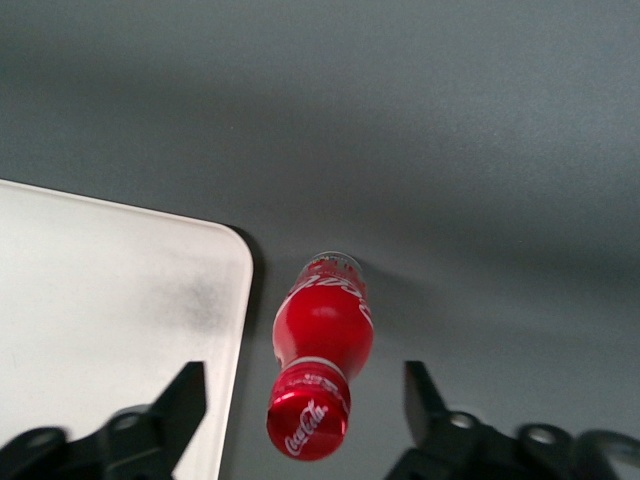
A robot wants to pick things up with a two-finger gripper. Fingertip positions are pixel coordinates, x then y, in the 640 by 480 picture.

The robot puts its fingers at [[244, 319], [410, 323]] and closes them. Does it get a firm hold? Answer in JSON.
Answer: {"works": false, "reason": "slips"}

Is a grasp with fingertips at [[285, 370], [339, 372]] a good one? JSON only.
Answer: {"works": false, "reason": "too_narrow"}

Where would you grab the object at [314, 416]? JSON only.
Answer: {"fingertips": [[249, 368], [374, 384]]}

